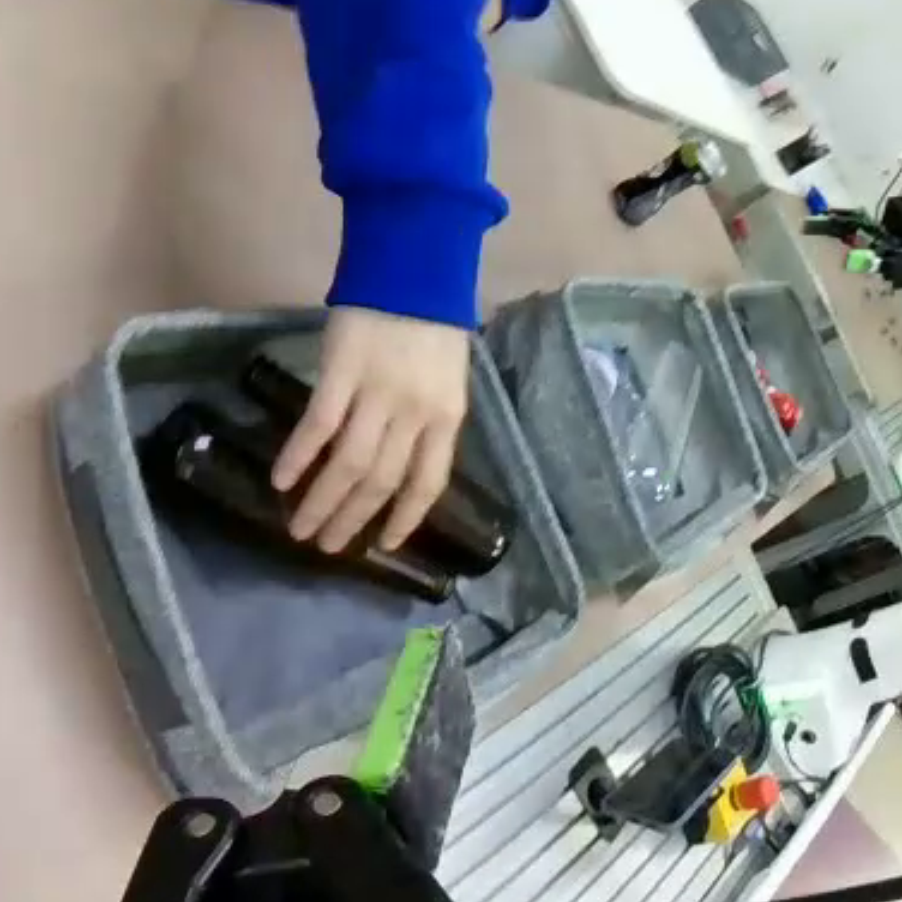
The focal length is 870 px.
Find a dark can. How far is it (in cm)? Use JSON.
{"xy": [696, 161], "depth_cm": 95.5}
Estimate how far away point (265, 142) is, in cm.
60.6
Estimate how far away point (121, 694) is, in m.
0.369
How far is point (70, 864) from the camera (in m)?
0.310
